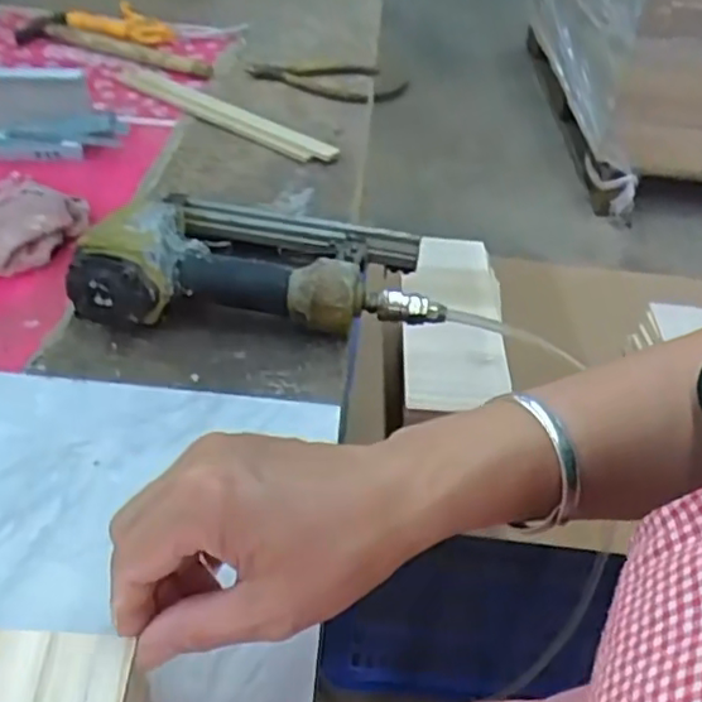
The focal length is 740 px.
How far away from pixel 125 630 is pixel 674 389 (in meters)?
0.249

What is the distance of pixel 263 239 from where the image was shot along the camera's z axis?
0.591 meters

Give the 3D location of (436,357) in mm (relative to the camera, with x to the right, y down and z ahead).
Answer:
(82, 7, 715)

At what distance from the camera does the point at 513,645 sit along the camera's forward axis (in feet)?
3.351

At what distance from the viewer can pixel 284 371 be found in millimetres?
508

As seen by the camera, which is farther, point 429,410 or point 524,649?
point 524,649

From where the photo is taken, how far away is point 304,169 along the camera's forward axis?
2.342 ft

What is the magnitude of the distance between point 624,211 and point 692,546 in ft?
6.177

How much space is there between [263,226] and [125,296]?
0.144 metres

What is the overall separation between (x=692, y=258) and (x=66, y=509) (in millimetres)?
1818

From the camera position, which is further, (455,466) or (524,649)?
(524,649)

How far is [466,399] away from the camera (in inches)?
26.85

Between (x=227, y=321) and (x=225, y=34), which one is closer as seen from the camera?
(x=227, y=321)

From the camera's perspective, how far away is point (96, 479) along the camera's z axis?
418mm

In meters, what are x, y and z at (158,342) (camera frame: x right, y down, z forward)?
(-0.136, -0.006, 0.522)

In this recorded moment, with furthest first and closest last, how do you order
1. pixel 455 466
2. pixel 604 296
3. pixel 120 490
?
pixel 604 296, pixel 120 490, pixel 455 466

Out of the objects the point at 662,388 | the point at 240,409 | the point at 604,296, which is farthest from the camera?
the point at 604,296

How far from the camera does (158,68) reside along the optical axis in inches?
33.83

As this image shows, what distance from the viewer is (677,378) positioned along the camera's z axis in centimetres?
32.5

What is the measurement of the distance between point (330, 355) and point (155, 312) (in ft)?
0.407

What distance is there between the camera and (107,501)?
407 millimetres

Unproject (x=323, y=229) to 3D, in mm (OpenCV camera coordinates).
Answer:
(-22, -97, 592)

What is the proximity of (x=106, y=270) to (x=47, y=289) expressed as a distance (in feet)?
0.333
